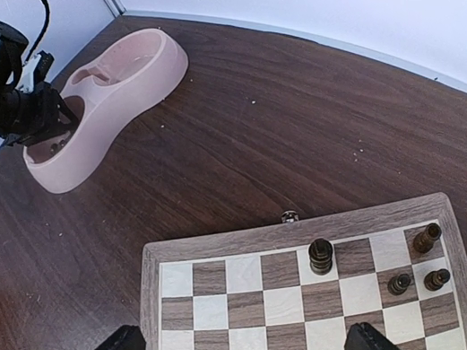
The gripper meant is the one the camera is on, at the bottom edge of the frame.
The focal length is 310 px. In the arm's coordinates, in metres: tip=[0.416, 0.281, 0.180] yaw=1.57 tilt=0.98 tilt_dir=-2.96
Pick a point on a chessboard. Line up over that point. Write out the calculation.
Chessboard: pixel (240, 320)
Going straight down, the gripper lands at: (293, 344)
Offset right in the image ≈ -0.041 m
Offset up in the image ≈ 0.021 m
Image right, in the arm's axes = (cos(yaw), sin(yaw)) = (cos(1.57), sin(1.57)) = (0.001, 1.000)
Image up, in the arm's axes = (-sin(yaw), cos(yaw)) = (-1.000, 0.001)
Move = offset right · image right + offset up · image up = -0.041 · (0.001, 1.000) + 0.021 · (-1.000, 0.001) = (-0.021, -0.041) m
Target = tip + move = (0.416, 0.281) + (-0.021, -0.041) = (0.395, 0.240) m
Length of the move = √((-0.021)² + (-0.041)²) = 0.046 m
Lined up to begin with (within 0.02 m)? 0.046 ≥ 0.02, so no
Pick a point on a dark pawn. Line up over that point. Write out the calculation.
Dark pawn: pixel (436, 278)
Going straight down, the gripper lands at: (293, 344)
Offset right in the image ≈ 0.111 m
Offset up in the image ≈ 0.031 m
Image right, in the arm's axes = (cos(yaw), sin(yaw)) = (cos(1.57), sin(1.57)) = (0.001, 1.000)
Image up, in the arm's axes = (-sin(yaw), cos(yaw)) = (-1.000, 0.001)
Move = offset right · image right + offset up · image up = 0.111 · (0.001, 1.000) + 0.031 · (-1.000, 0.001) = (-0.031, 0.111) m
Target = tip + move = (0.416, 0.281) + (-0.031, 0.111) = (0.385, 0.392) m
Length of the move = √((-0.031)² + 0.111²) = 0.115 m
Lined up to begin with (within 0.02 m)? 0.115 ≥ 0.02, so no
